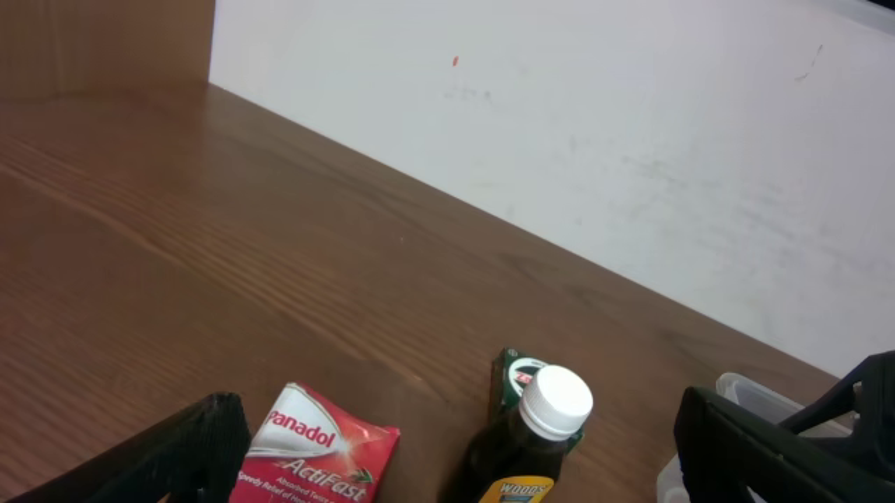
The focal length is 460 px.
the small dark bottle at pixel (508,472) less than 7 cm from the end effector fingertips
no
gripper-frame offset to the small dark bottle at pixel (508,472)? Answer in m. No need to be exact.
It's 0.03 m right, 0.12 m down and 0.08 m forward.
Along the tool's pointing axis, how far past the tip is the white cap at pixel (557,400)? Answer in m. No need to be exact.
Roughly 0.08 m.
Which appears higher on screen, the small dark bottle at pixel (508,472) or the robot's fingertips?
In the picture, the robot's fingertips appear higher than the small dark bottle at pixel (508,472).
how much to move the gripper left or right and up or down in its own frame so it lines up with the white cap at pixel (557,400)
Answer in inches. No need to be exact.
In the gripper's own frame, pointing the fingers straight at the white cap at pixel (557,400) calls for a shift of 2 in right and 3 in down.
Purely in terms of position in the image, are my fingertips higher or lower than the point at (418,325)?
The fingertips are lower in the image.
